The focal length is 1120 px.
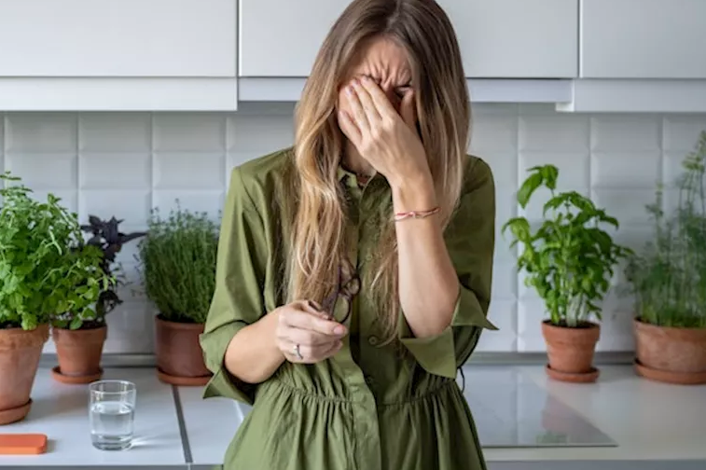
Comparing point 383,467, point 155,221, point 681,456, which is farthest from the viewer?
point 155,221

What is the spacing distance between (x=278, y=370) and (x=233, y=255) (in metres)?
0.17

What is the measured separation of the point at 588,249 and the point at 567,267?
0.06m

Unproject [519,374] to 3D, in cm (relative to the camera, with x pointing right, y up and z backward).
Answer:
(35, -29, -238)

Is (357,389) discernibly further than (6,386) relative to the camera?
No

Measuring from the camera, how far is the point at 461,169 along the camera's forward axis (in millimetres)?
1485

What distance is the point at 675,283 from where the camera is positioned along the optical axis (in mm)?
2361

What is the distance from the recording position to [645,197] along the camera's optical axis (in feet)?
8.22

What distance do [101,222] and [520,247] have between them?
0.91 meters

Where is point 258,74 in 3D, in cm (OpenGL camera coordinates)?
(-17, 29, -201)

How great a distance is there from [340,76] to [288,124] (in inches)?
37.6

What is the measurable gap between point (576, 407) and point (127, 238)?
0.92 m

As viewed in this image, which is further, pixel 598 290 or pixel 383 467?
pixel 598 290

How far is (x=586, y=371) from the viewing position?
2326 millimetres

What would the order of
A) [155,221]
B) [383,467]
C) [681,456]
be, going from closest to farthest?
1. [383,467]
2. [681,456]
3. [155,221]

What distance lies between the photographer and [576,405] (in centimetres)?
212

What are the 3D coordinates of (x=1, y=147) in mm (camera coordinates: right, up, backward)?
(-739, 184, -2327)

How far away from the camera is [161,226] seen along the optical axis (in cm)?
235

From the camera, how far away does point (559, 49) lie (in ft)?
6.81

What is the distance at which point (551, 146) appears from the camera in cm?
248

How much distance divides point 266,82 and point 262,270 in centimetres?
61

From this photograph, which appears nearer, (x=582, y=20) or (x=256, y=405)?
(x=256, y=405)

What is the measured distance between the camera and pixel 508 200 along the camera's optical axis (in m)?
2.48
